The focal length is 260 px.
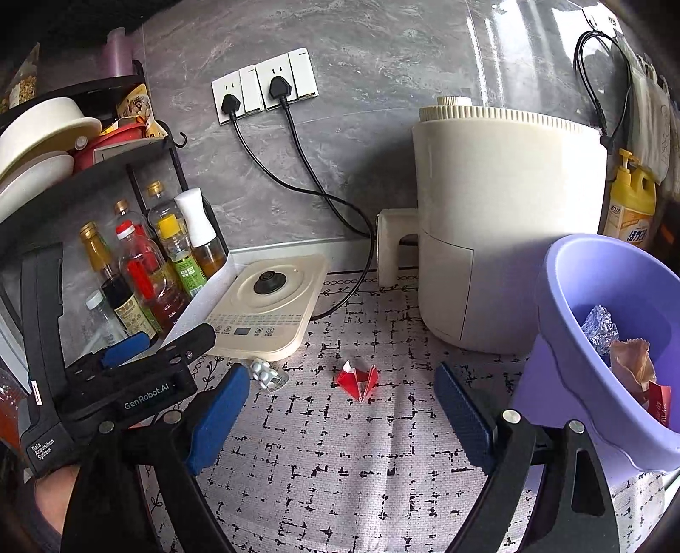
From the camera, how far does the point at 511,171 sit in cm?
14.7

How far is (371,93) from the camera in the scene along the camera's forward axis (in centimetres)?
30.3

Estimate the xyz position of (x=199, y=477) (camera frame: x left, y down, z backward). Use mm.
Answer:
(150, 199, -198)

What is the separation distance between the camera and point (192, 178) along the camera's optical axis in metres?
0.423

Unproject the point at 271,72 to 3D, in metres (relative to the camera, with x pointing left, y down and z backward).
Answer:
(0.105, -0.339, -0.289)

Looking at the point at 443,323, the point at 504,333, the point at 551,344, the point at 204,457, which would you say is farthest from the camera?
the point at 443,323

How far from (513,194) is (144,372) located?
0.886 ft

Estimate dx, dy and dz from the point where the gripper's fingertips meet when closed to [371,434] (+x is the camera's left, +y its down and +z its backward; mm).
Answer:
(-30, 101, -95)

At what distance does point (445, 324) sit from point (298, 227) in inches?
12.22

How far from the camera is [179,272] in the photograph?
402mm

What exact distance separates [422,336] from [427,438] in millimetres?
133

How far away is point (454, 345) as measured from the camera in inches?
10.96

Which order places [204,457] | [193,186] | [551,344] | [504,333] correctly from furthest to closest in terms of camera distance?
[193,186]
[504,333]
[551,344]
[204,457]

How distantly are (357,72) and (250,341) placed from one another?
1.357 feet

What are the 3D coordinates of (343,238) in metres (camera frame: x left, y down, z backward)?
(-0.007, -0.094, -0.460)

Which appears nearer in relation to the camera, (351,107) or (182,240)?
(351,107)

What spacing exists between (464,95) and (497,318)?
325mm

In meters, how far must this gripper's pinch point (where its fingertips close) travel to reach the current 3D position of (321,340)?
0.214

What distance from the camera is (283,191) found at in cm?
42.4

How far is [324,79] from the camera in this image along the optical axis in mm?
297

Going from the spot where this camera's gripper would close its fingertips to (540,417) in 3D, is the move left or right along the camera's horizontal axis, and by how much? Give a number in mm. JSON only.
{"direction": "right", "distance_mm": 129}

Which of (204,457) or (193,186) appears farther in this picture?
(193,186)

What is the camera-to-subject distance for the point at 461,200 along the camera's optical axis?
7.31 inches

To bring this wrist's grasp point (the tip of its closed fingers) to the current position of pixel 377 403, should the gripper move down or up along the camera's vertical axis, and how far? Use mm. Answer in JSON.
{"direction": "down", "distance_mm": 79}

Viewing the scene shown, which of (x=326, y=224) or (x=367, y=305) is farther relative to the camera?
(x=326, y=224)

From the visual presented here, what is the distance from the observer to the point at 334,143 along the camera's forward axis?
1.188 feet

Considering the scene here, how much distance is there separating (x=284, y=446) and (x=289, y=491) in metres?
0.051
